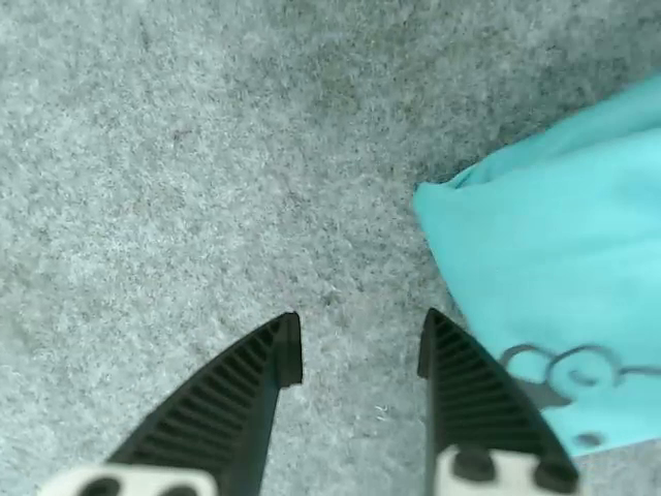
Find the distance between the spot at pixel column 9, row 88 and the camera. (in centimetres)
17.6 cm
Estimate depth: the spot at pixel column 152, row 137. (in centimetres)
18.1 cm
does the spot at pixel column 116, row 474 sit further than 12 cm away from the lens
no
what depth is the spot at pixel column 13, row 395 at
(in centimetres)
21.5 cm
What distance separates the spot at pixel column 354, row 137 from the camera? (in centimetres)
18.0 cm
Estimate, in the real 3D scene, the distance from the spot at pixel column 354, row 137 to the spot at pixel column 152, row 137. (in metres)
0.078 m
